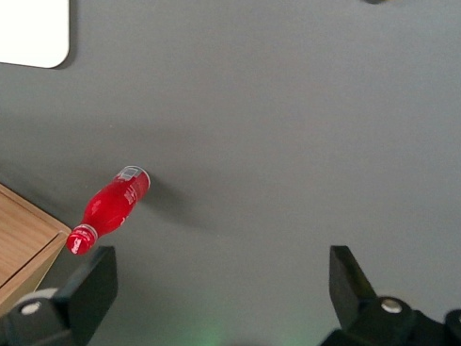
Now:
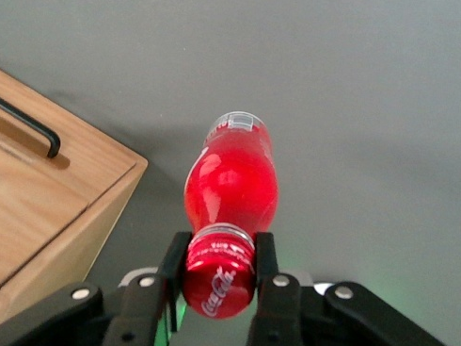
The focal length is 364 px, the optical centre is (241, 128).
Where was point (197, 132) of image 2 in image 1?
hidden
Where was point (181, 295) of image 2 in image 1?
on the gripper
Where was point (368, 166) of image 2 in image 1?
[287, 244]
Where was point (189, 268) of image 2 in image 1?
on the gripper
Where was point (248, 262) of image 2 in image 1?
moved
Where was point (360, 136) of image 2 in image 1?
[279, 216]
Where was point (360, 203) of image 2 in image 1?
[280, 278]
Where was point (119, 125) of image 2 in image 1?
[43, 194]
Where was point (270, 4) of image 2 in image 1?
[194, 90]
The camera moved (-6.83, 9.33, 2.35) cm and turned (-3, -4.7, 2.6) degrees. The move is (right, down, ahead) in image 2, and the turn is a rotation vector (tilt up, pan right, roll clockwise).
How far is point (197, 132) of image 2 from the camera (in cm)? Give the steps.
Match in image 1: hidden, so can't triangulate
Estimated depth ≈ 58.1 cm
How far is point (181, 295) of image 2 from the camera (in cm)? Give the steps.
Match in image 1: it moves with the camera, so can't triangulate
Estimated depth ≈ 12.9 cm
